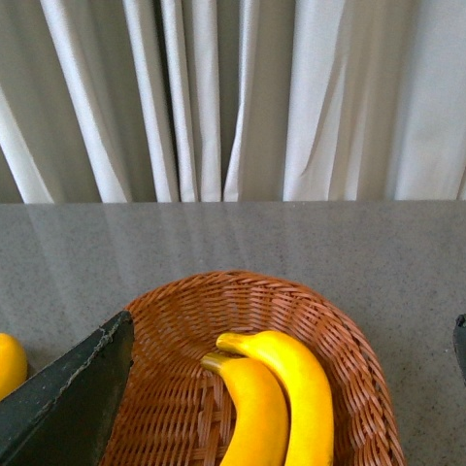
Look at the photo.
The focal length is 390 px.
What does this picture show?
Two yellow bananas lie in a round wicker basket on a grey speckled surface, with pale curtains behind and dark gripper fingers at the edges.
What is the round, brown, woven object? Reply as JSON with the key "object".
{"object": "basket"}
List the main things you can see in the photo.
Bananas, wicker basket, grey tabletop, curtains, gripper fingers
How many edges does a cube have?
A cube has 12 edges.
What's the straight-line gap from fingertip to the basket bananas seen at column 306, row 398? (Unit: m)
0.206 metres
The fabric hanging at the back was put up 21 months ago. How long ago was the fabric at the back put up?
It was put up 21 months ago.
